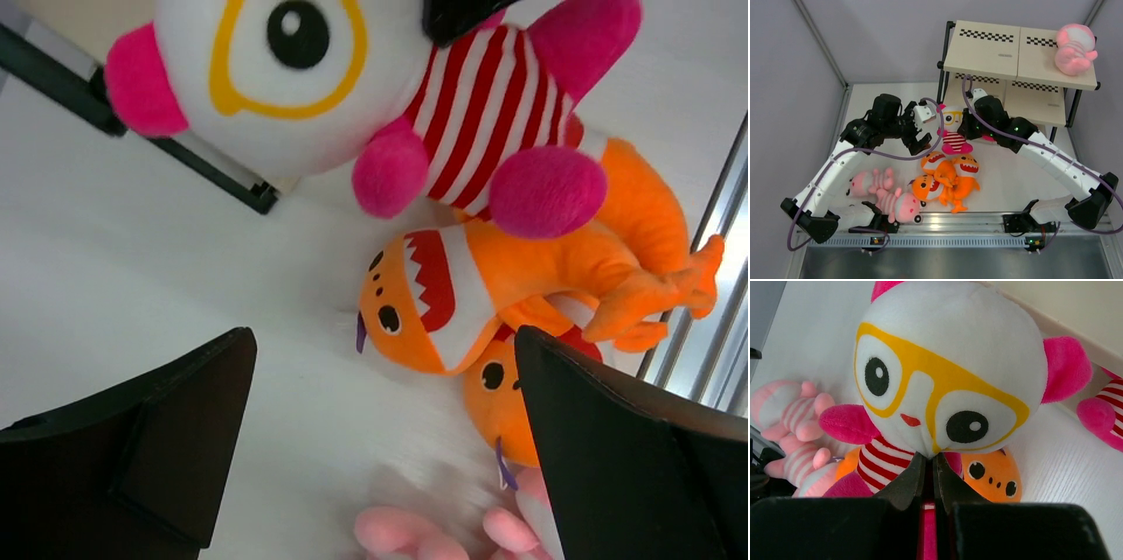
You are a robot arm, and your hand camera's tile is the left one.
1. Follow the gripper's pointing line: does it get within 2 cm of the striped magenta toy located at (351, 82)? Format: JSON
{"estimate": false}
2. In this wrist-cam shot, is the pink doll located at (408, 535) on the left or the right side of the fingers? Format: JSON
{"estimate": "right"}
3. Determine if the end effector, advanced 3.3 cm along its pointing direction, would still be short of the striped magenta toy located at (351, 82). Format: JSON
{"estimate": true}
